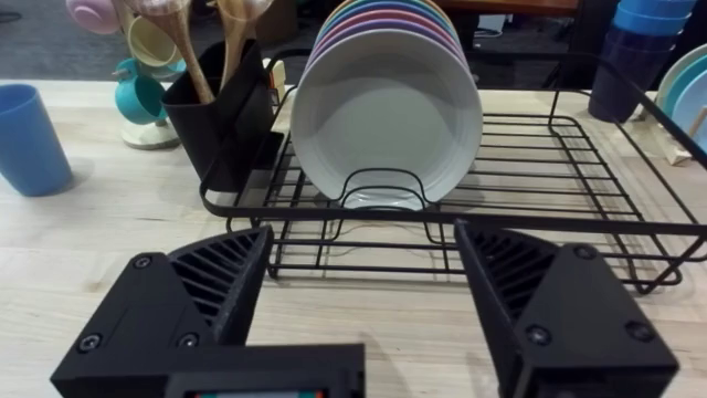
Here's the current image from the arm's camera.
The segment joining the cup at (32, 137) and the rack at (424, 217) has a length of 40.2 centimetres.
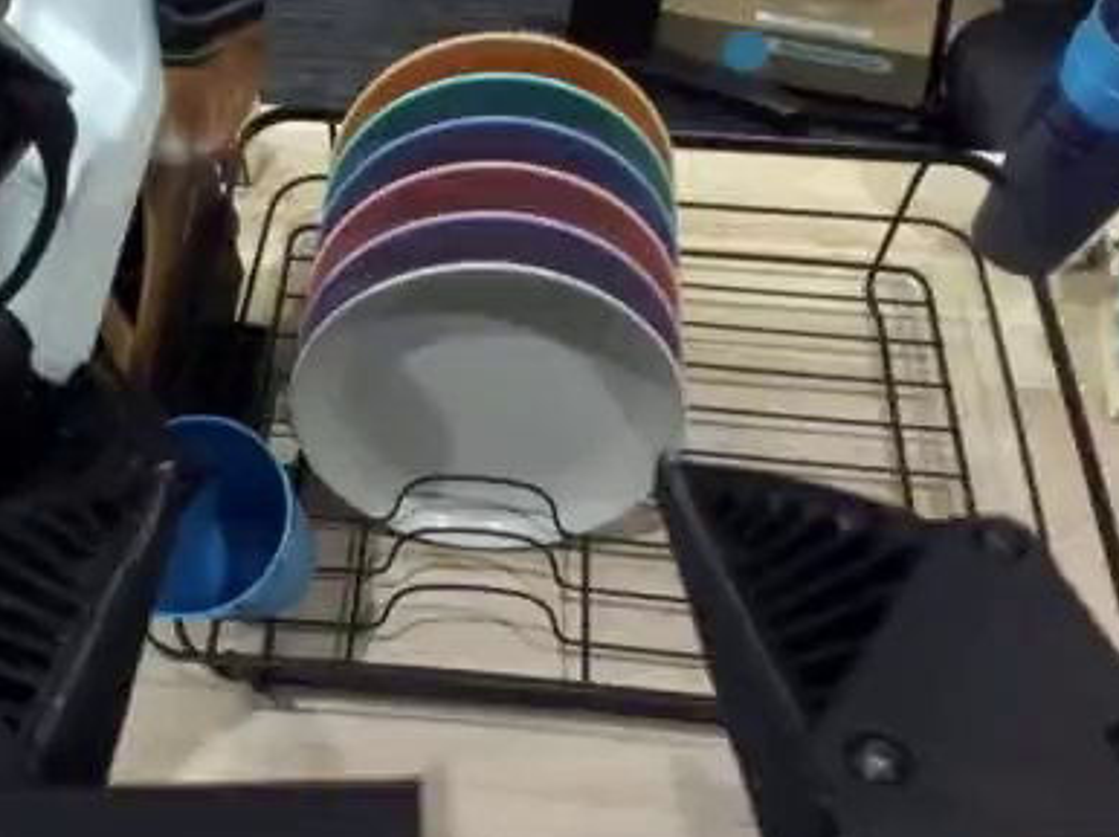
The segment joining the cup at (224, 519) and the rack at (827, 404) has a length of 33.8 centimetres.
